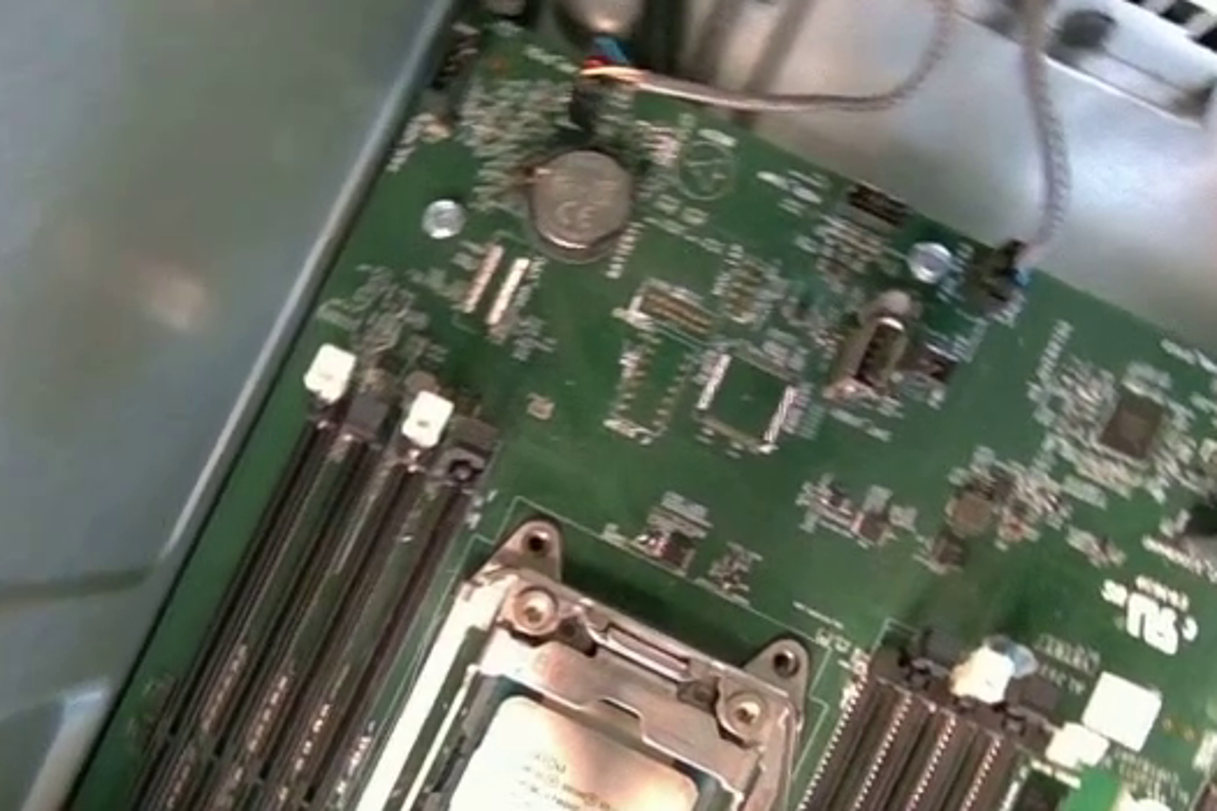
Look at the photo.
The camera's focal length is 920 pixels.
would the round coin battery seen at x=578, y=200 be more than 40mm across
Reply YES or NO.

NO

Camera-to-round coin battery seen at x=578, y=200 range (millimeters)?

184mm

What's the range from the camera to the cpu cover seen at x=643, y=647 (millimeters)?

181mm

